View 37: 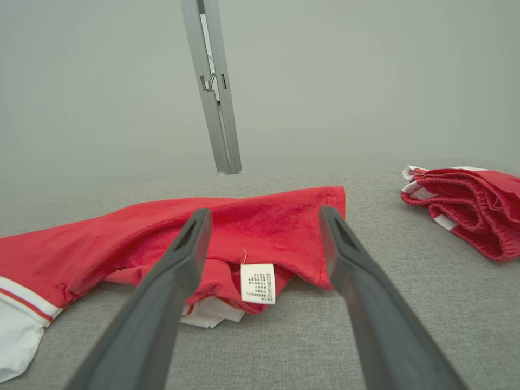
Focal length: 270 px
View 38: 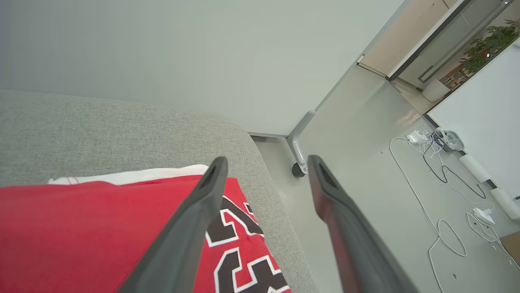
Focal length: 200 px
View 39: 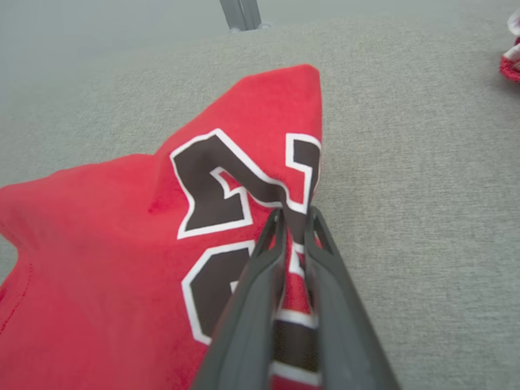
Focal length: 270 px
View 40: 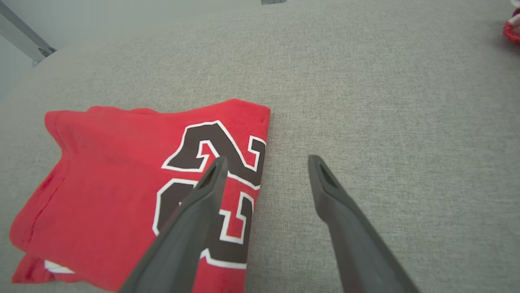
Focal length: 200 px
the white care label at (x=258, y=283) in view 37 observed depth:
20.0cm
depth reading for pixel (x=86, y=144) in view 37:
76.9cm
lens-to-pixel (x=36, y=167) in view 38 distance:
17.3cm
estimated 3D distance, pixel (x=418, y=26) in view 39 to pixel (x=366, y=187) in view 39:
20.2cm
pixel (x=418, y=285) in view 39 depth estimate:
12.7cm
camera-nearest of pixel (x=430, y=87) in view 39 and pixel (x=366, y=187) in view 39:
pixel (x=366, y=187) in view 39
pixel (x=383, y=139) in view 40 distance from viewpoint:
15.7cm
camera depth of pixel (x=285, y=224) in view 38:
26.4cm
